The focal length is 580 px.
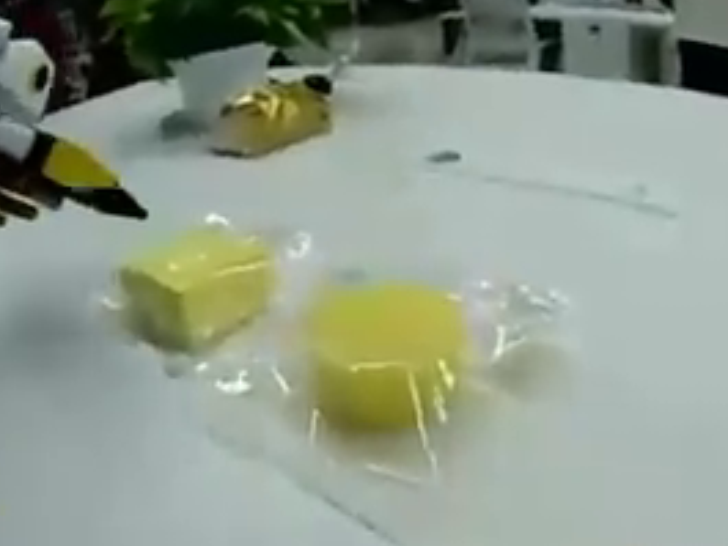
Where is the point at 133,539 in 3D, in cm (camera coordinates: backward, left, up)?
(-21.3, 9.8, -11.1)

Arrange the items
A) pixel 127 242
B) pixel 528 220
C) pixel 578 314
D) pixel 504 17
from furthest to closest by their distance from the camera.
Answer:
pixel 504 17 > pixel 127 242 > pixel 528 220 > pixel 578 314

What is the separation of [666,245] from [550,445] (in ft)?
0.745

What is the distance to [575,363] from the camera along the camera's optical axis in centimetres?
28.1

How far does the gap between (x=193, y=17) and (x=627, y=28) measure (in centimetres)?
260.8

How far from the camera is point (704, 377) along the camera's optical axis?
0.256 meters

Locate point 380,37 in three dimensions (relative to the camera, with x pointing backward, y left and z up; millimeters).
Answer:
(-4834, -145, 2090)

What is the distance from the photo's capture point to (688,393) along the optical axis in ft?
0.811

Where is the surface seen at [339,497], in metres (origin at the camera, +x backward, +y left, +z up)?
(-0.225, 0.010, -0.092)

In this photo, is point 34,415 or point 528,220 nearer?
point 34,415

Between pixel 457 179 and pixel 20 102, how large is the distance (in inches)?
15.20

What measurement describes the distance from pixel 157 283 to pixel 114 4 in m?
0.697

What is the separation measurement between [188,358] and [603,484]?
238 millimetres

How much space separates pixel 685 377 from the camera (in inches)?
10.17

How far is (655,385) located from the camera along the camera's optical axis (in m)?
0.257

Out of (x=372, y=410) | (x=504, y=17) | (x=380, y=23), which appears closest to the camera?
(x=372, y=410)

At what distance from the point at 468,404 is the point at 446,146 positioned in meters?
0.437

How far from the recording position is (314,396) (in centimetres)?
28.2

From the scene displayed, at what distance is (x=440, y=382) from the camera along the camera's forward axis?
25.1 centimetres

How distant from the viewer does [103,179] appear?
1.136 ft

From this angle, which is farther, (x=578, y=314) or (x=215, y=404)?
(x=578, y=314)

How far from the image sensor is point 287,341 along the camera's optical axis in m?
0.333

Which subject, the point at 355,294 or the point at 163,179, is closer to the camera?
the point at 355,294
